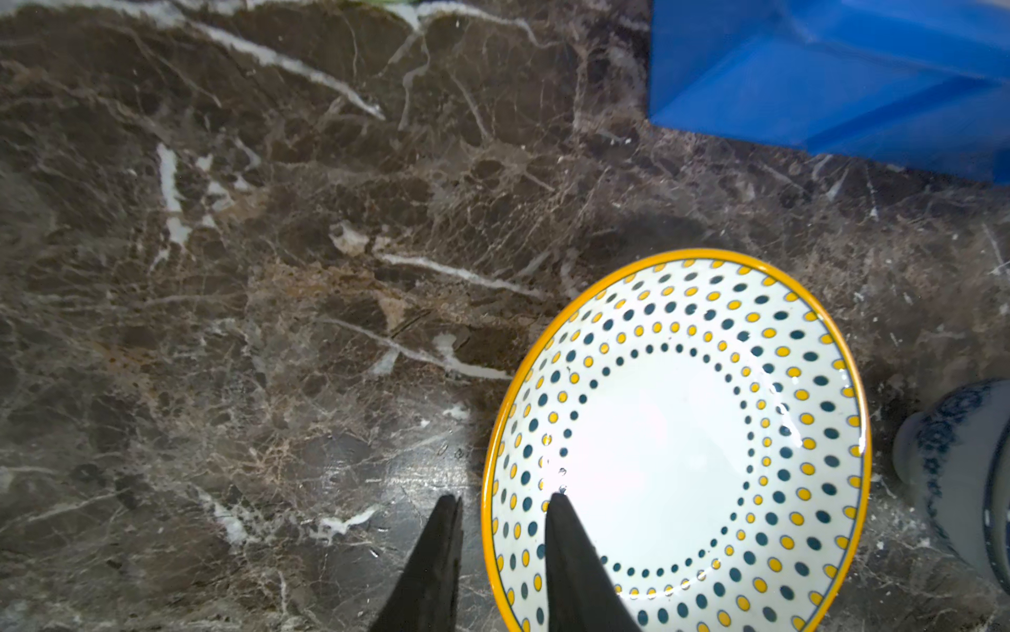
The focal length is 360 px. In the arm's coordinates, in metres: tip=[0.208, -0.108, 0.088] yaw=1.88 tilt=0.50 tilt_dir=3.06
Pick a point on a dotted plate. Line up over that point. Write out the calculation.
Dotted plate: at (685, 404)
Where the gripper would land: (462, 424)
Error right in the picture ~ 0.121 m
Error up in the picture ~ 0.004 m
Picture right, in the arm's axes = (cos(yaw), sin(yaw)) = (cos(1.88), sin(1.88)) = (-0.304, 0.953)
Picture up, in the arm's axes = (-sin(yaw), cos(yaw)) = (-0.953, -0.304)
Move = error right * picture right + error up * picture up = 0.121 * (-0.304, 0.953) + 0.004 * (-0.953, -0.304) = (-0.041, 0.114) m
New position = tip + move = (0.208, -0.108) + (-0.041, 0.114) = (0.167, 0.006) m
Length of the move = sqrt((-0.041)**2 + 0.114**2) = 0.121 m
Already lined up (within 0.02 m)? 0.121 >= 0.02, so no
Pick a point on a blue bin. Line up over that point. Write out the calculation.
Blue bin: at (881, 80)
Where the gripper would land: (462, 424)
Error right in the picture ~ 0.154 m
Error up in the picture ~ 0.133 m
Picture right, in the arm's axes = (cos(yaw), sin(yaw)) = (cos(1.88), sin(1.88)) = (-0.304, 0.953)
Picture up, in the arm's axes = (-sin(yaw), cos(yaw)) = (-0.953, -0.304)
Move = error right * picture right + error up * picture up = 0.154 * (-0.304, 0.953) + 0.133 * (-0.953, -0.304) = (-0.174, 0.106) m
New position = tip + move = (0.208, -0.108) + (-0.174, 0.106) = (0.034, -0.002) m
Length of the move = sqrt((-0.174)**2 + 0.106**2) = 0.204 m
Already lined up (within 0.02 m)? 0.204 >= 0.02, so no
